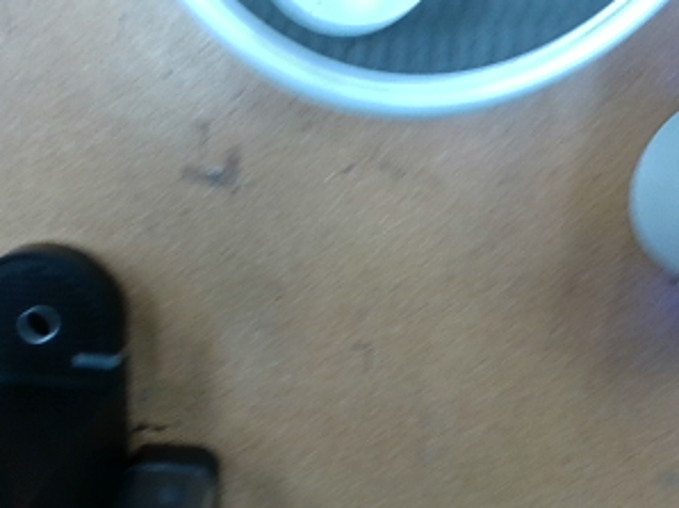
<question>Measure the spot at pixel <92, 479> to the spot at pixel <463, 331>, straight line.
(A) 0.305 meters (B) 0.153 meters (C) 0.039 meters (D) 0.077 meters</question>
<answer>A</answer>
<question>Please compute the straight-line distance between the spot at pixel <53, 103> and the spot at pixel <620, 158>.
(A) 0.427 meters (B) 2.378 meters (C) 1.341 meters (D) 0.757 meters</question>
<answer>A</answer>
<question>How far does the camera sit from the spot at pixel <573, 23>?
(A) 0.330 meters (B) 0.033 meters (C) 0.153 meters (D) 0.071 meters</question>
<answer>A</answer>
<question>Give me the range from the camera to the spot at pixel <133, 399>.
(A) 0.127 meters (B) 0.595 meters (C) 0.275 meters (D) 0.059 meters</question>
<answer>B</answer>
<question>Check whether the distance from the camera to the spot at pixel <618, 365> exceeds 0.74 meters.
(A) Yes (B) No</question>
<answer>B</answer>
